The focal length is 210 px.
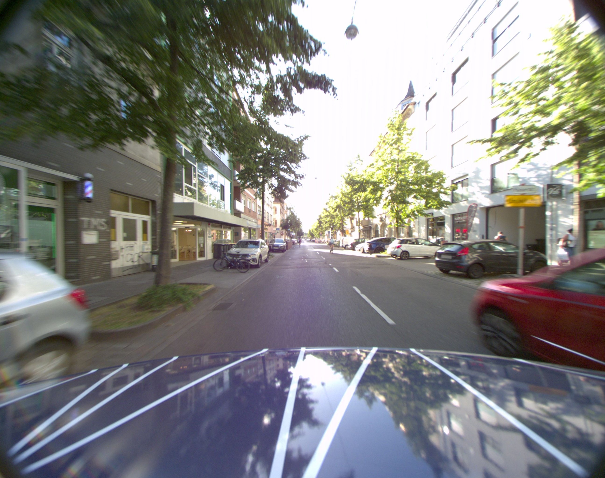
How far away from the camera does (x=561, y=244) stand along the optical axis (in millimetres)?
9591

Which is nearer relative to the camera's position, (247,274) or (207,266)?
(247,274)

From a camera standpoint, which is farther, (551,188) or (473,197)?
(473,197)

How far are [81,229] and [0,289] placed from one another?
5.96m

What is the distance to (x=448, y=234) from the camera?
18457 mm

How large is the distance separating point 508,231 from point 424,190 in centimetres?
617

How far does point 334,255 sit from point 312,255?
1.98 meters

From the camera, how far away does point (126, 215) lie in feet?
26.6

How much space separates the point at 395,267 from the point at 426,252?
4.26 meters

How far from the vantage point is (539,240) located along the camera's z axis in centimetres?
1515

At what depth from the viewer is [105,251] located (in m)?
7.01

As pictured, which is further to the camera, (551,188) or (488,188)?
(488,188)

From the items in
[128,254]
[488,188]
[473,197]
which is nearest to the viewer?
[128,254]

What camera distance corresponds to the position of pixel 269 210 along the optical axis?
134 feet

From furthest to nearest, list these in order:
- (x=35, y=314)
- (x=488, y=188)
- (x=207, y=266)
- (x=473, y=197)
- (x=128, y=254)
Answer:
(x=473, y=197), (x=488, y=188), (x=207, y=266), (x=128, y=254), (x=35, y=314)

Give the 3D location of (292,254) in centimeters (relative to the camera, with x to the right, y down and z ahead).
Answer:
(-118, 138, 2229)

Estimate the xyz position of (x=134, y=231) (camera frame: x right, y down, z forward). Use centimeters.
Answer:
(-685, -41, 860)

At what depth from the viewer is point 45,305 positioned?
211 centimetres

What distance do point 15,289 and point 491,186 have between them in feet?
65.5

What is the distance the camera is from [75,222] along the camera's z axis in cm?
609

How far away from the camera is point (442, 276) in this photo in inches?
365

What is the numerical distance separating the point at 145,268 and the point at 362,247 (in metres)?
17.9

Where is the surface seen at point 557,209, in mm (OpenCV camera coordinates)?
(12446, -1587, 10397)
